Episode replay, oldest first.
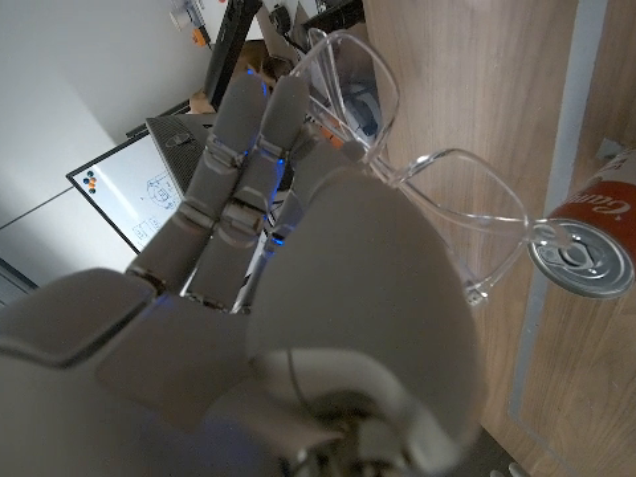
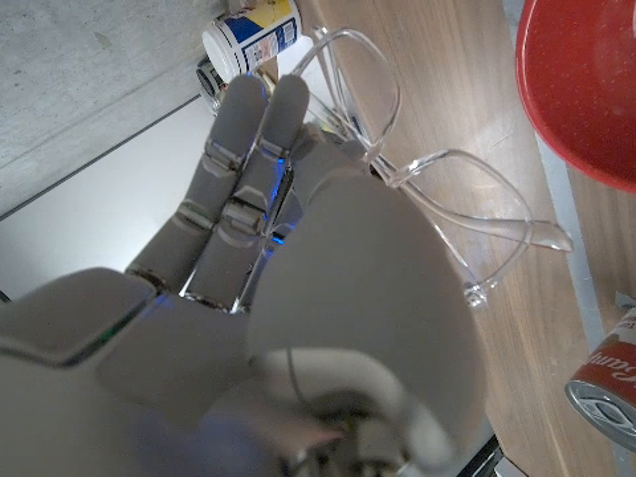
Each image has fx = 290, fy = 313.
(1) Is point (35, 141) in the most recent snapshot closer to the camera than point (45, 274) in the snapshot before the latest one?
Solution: Yes.
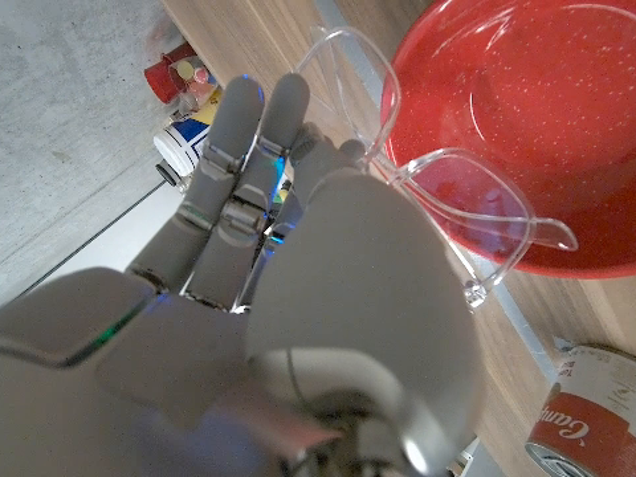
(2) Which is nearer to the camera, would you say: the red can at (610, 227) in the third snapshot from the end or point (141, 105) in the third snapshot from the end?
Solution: red can at (610, 227) in the third snapshot from the end
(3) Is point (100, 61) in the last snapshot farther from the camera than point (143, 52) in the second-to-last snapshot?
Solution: No.
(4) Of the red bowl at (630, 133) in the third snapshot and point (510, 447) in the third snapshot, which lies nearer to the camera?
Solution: red bowl at (630, 133) in the third snapshot
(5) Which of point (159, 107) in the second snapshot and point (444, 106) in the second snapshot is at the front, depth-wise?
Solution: point (444, 106) in the second snapshot
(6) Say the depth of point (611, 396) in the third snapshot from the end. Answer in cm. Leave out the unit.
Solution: 41
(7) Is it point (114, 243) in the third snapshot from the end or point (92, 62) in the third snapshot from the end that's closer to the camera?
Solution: point (92, 62) in the third snapshot from the end
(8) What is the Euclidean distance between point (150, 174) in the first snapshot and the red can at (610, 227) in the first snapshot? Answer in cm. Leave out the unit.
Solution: 196
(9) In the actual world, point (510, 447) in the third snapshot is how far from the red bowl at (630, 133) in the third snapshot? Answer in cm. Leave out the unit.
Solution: 63
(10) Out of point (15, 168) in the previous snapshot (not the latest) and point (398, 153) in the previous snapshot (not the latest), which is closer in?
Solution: point (398, 153) in the previous snapshot (not the latest)
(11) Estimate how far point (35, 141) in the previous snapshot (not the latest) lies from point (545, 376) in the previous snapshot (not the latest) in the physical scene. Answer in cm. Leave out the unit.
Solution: 157
